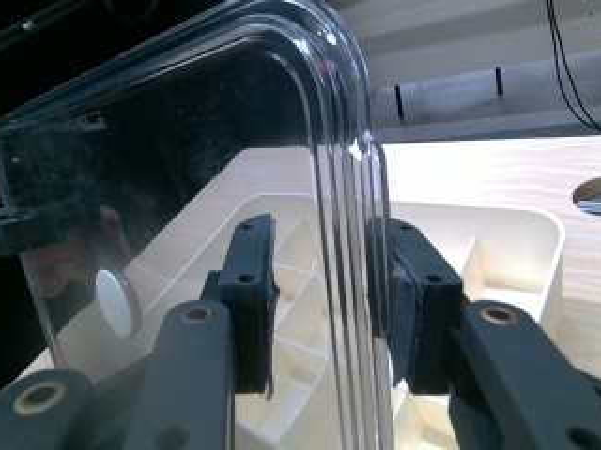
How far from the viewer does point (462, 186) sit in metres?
0.416

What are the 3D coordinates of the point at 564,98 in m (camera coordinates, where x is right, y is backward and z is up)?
(0.937, -1.476, 0.451)

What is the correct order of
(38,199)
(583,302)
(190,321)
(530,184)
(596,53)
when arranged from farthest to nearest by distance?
(596,53), (530,184), (583,302), (38,199), (190,321)

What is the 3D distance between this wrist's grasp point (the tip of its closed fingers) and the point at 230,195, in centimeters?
6.0

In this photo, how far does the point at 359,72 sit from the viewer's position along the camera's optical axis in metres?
0.083

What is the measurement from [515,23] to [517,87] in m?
0.453

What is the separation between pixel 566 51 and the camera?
1262 millimetres

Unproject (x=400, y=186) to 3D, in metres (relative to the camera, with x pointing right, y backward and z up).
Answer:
(0.112, -0.460, 0.043)

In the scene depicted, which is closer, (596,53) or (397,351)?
(397,351)

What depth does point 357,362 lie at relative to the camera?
0.293ft

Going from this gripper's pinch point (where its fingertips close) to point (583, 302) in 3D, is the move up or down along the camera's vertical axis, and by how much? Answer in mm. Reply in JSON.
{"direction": "down", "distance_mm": 44}

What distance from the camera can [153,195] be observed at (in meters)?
0.186

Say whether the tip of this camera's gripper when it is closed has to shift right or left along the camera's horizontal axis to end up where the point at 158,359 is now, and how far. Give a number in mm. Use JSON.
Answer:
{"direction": "left", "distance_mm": 25}

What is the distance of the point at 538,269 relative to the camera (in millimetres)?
286

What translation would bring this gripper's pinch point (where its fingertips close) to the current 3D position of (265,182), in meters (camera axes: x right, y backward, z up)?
(-0.017, -0.028, 0.023)

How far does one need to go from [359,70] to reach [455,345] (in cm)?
5.6

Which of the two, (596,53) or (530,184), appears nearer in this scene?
(530,184)

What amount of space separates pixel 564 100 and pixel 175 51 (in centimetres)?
170.9

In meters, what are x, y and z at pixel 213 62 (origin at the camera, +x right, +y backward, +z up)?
(-0.027, -0.124, 0.050)

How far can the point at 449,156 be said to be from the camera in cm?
46.3

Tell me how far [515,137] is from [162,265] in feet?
5.063

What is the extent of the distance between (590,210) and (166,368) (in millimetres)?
382

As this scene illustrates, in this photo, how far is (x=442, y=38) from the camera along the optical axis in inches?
55.09

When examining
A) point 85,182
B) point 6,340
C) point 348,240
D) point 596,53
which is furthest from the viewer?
point 596,53

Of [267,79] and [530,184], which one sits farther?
[530,184]

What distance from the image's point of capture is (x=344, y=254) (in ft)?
0.286

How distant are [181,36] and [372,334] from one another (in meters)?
0.100
